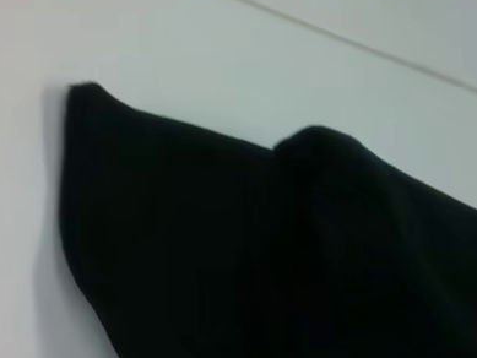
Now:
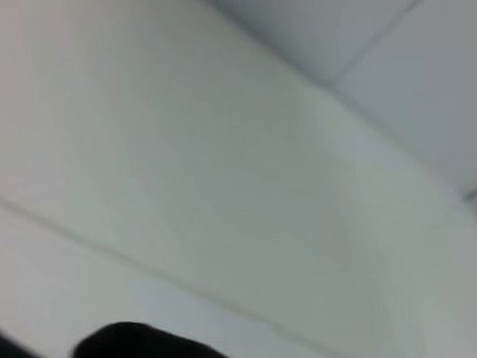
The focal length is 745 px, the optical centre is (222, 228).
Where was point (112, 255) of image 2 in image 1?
[284, 26]
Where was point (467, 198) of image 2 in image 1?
out of view
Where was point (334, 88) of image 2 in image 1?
out of view
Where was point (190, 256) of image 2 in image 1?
[381, 21]
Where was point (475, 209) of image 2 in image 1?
out of view
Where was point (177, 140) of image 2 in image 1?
out of view
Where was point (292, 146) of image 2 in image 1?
out of view
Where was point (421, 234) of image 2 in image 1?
out of view
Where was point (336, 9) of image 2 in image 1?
out of view
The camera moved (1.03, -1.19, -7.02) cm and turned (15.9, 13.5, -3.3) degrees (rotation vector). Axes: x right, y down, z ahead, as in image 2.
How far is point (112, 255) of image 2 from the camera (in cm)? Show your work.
Match in image 1: (284, 26)
Lens distortion: small
Without the rotation = (284, 26) rotated by (-15.9, -13.5, 3.3) degrees = (113, 236)
Disparity in y = 236 - 255 = -19 px
Pixels from centre = 236 - 228 = 8 px
Depth = (focal length * move down - pixels from centre * move ahead) / disparity = (745 * (-1.19) - 8 * (-7.02)) / (-19) = (-886.55 - (-56.16)) / (-19) = -830.39 / (-19) = 43.7 cm
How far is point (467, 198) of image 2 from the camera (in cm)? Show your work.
Match in image 1: out of view, so can't triangulate
Depth ~ 130.7 cm
